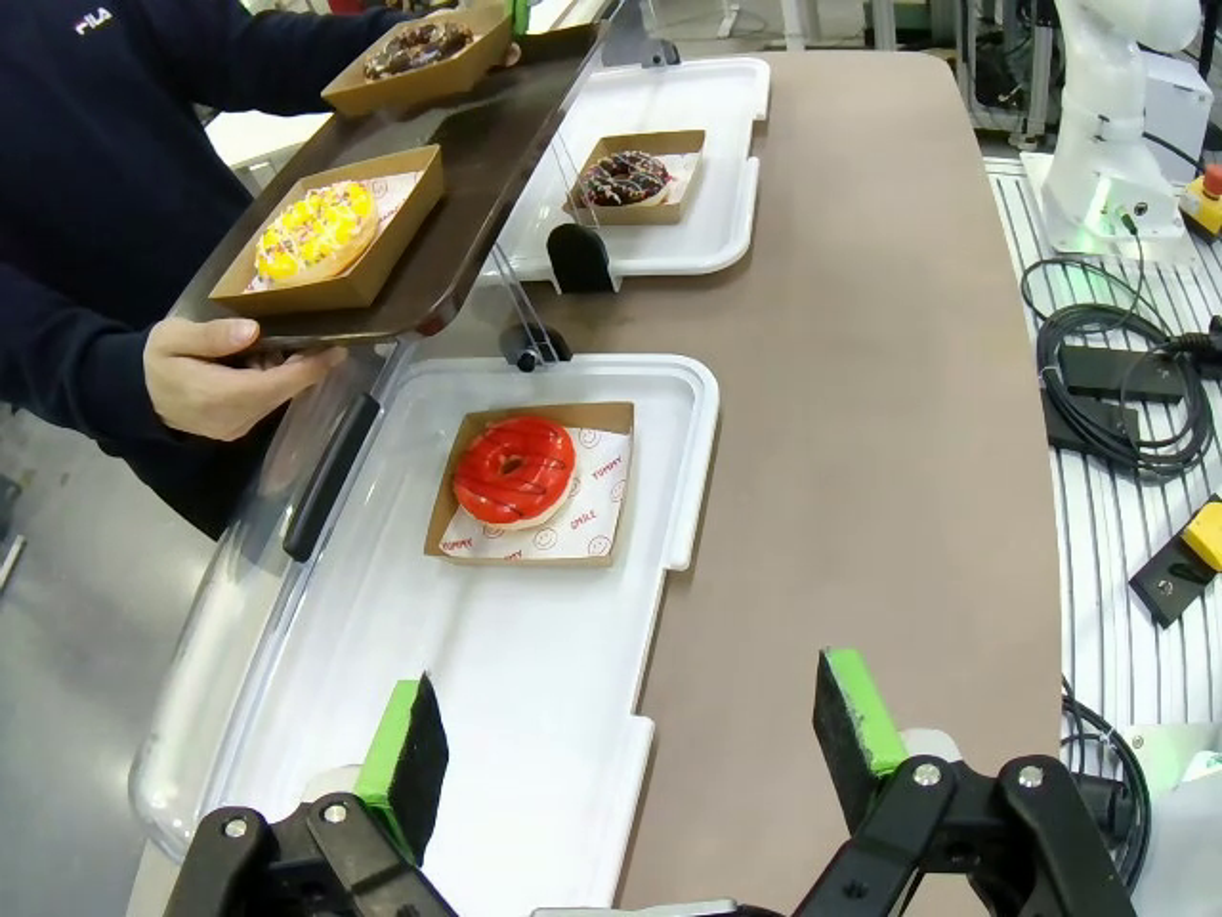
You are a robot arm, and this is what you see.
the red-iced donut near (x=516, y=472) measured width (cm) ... 8.4
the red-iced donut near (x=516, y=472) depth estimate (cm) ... 49.9
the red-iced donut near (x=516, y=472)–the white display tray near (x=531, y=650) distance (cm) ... 12.9
